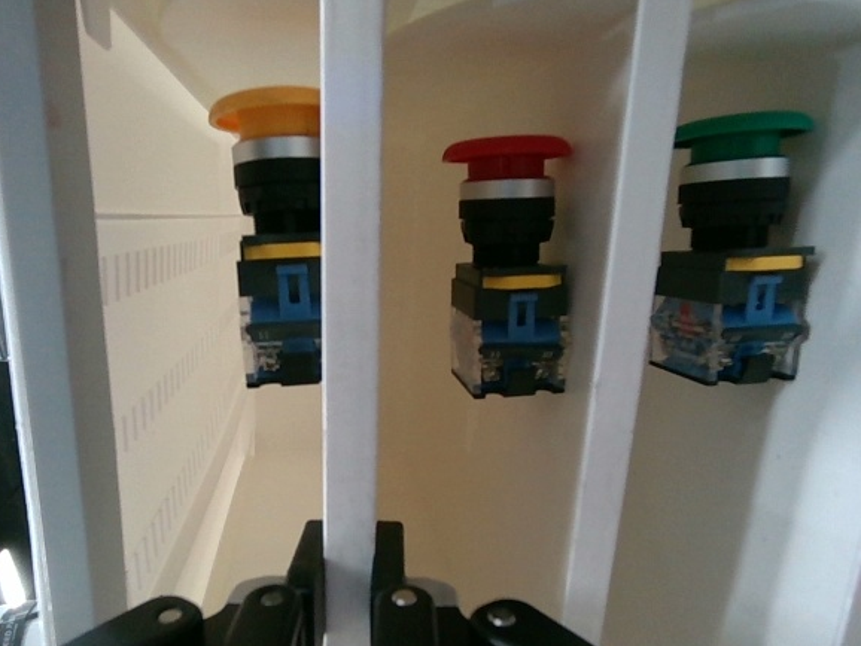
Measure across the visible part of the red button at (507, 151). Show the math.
Physical span: about 1.1 cm
Opposite edges: (507, 135), (508, 177)
Apparent span = sqrt((508 - 507)^2 + (177 - 135)^2) = 42 px
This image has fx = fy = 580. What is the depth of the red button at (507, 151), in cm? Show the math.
Depth = focal length * physical span / apparent span = 580 * 1.1 / 42 = 15.2 cm
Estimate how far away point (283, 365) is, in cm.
15.3
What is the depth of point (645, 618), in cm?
24.1
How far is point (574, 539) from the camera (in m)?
0.152
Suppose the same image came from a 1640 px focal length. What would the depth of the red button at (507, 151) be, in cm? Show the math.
Depth = focal length * physical span / apparent span = 1640 * 1.1 / 42 = 43.0 cm
